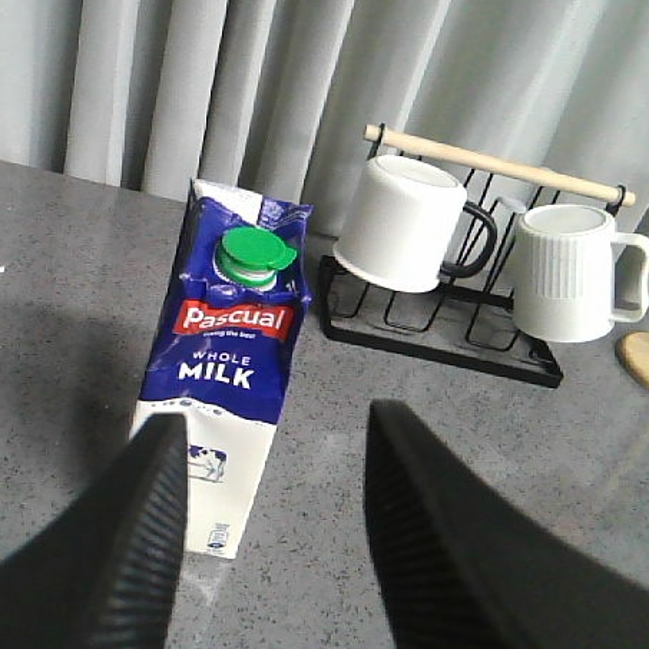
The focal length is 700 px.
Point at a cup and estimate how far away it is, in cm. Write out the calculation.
Position in the image: (562, 261)
Edge pixels: (574, 342), (585, 206)
Apparent span = √((585 − 574)² + (342 − 206)²) = 136 px
True span ≈ 11.5 cm
Depth = focal length × true span ÷ apparent span = 700 × 11.5 ÷ 136 = 59.2 cm
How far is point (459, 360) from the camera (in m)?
0.639
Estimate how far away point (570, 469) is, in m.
0.563
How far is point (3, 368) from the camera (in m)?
0.485
